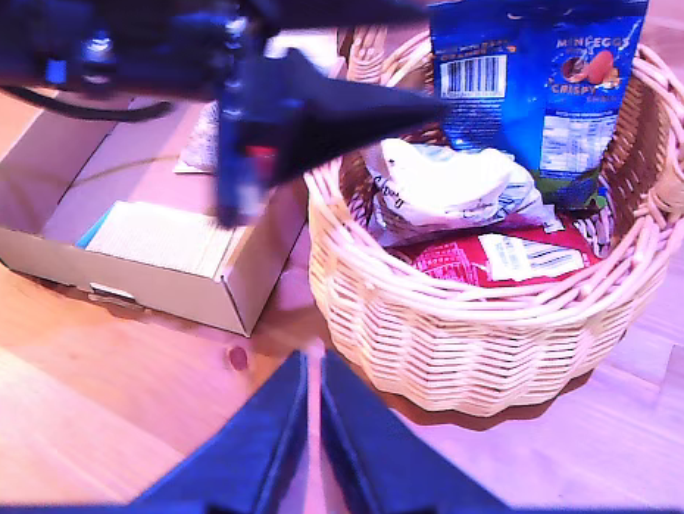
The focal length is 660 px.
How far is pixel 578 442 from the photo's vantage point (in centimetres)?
36.6

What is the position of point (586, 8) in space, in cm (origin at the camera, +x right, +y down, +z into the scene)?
(11.2, -11.4, 31.0)

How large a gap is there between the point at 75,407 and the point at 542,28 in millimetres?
339

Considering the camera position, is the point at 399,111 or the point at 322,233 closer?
the point at 399,111

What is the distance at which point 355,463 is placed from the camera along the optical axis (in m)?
0.090

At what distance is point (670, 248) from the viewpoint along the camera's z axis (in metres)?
0.293

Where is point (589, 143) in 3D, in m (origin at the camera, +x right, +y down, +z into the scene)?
(0.135, -0.062, 0.374)

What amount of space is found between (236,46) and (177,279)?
0.608 feet

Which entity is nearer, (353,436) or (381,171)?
(353,436)

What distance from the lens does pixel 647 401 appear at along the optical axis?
37.5 centimetres

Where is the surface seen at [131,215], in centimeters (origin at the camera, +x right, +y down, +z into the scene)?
(-15.5, -3.0, 48.3)

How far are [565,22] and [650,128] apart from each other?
8.8 cm

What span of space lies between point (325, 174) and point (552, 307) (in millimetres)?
122

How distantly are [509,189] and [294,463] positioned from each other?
0.927ft

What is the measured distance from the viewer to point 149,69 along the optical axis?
22.8cm

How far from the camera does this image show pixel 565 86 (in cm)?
34.5

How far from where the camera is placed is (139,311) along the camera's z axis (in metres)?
0.440

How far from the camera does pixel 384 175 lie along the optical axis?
1.163ft

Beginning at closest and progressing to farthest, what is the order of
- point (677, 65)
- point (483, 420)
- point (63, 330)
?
point (483, 420) → point (63, 330) → point (677, 65)

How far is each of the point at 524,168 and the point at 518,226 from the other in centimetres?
3.4

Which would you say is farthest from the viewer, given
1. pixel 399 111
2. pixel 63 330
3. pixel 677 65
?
pixel 677 65

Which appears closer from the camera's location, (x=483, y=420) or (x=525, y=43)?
(x=525, y=43)

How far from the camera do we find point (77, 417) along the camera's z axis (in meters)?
0.402
